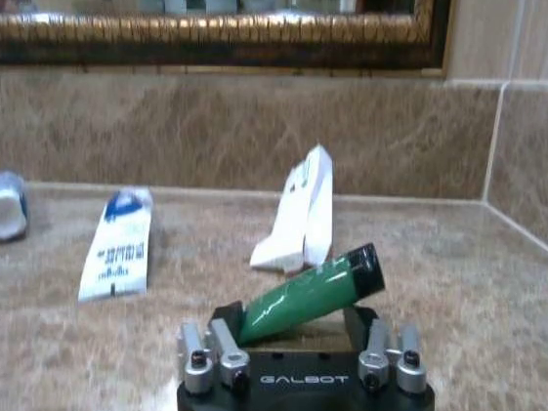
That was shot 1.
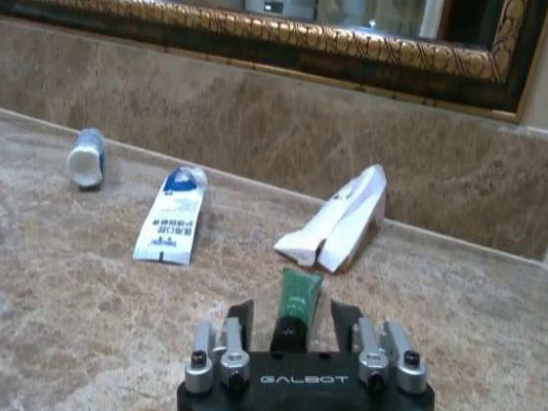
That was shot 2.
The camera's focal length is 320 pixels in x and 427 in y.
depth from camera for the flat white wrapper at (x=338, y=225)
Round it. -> approximately 13 in
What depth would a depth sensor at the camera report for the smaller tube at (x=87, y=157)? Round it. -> approximately 14 in
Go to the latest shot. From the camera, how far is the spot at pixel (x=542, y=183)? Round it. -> approximately 15 in
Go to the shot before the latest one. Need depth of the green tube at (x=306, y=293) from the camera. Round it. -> approximately 8 in
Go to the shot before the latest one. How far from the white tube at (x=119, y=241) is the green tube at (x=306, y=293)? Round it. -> approximately 7 in
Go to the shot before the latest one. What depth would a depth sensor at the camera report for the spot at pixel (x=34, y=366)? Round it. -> approximately 7 in
